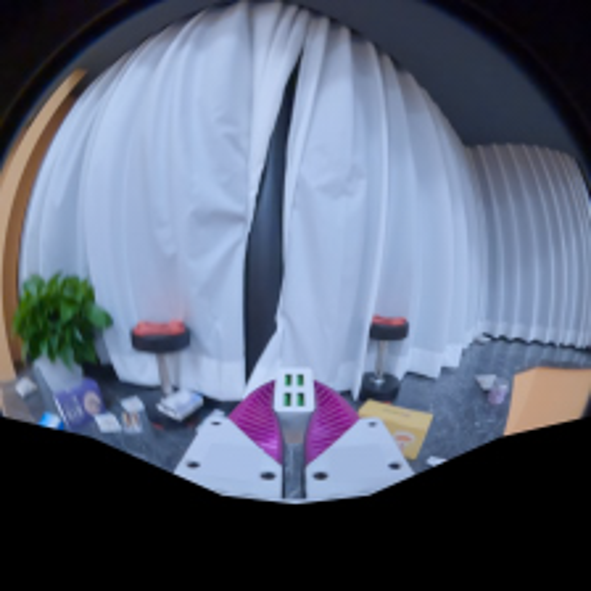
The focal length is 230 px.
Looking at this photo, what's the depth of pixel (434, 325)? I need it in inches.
30.8 inches
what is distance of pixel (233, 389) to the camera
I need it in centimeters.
55.2 centimeters
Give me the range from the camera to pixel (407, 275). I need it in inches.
28.2 inches
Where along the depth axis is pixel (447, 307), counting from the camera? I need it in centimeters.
74.7 centimeters
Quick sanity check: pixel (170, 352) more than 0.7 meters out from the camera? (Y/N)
N
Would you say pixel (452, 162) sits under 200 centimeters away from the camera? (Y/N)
Y
